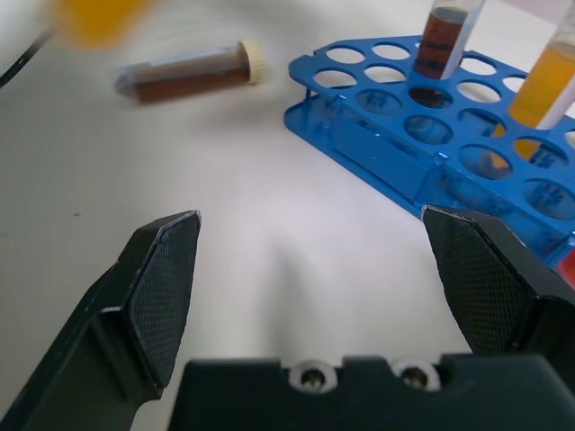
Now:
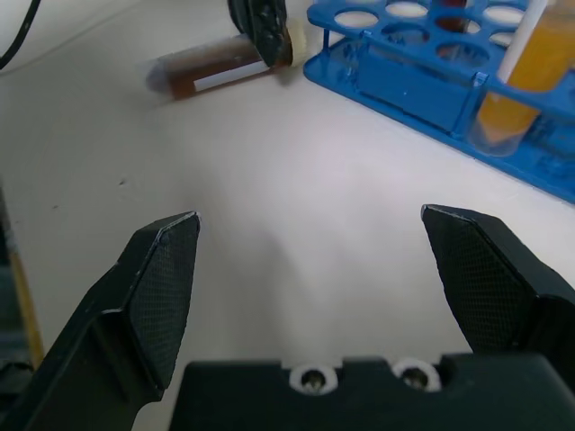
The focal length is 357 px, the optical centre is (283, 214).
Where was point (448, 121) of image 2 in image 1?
[411, 192]
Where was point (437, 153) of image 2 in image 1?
[398, 220]
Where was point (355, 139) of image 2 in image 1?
[321, 197]
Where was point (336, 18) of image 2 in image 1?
[315, 77]
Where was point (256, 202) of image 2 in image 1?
[213, 254]
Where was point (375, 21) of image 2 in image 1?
[353, 83]
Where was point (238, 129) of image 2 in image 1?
[208, 174]
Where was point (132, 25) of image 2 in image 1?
[125, 51]
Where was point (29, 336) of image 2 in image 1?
out of view
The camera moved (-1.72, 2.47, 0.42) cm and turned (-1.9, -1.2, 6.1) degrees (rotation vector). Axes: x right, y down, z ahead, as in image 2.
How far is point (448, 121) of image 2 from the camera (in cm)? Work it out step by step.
Same point in image 1: (411, 192)
Lens distortion: small
Without the rotation = (411, 192) rotated by (1.9, 1.2, -6.1) degrees = (416, 166)
Disparity in y = 166 − 121 = 45 px
Pixels from centre = 166 − 214 = -48 px
Depth = (focal length × move down − pixels from centre × move ahead) ÷ disparity = (357 × 2.47 − (-48) × 0.42) ÷ 45 = (881.79 − (-20.16)) ÷ 45 = 901.95 ÷ 45 = 20.0 cm
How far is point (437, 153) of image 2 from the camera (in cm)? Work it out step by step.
Same point in image 1: (398, 220)
Lens distortion: small
Without the rotation = (398, 220) rotated by (1.9, 1.2, -6.1) degrees = (406, 195)
Disparity in y = 195 − 153 = 42 px
Pixels from centre = 195 − 214 = -19 px
Depth = (focal length × move down − pixels from centre × move ahead) ÷ disparity = (357 × 2.47 − (-19) × 0.42) ÷ 42 = (881.79 − (-7.98)) ÷ 42 = 889.77 ÷ 42 = 21.2 cm
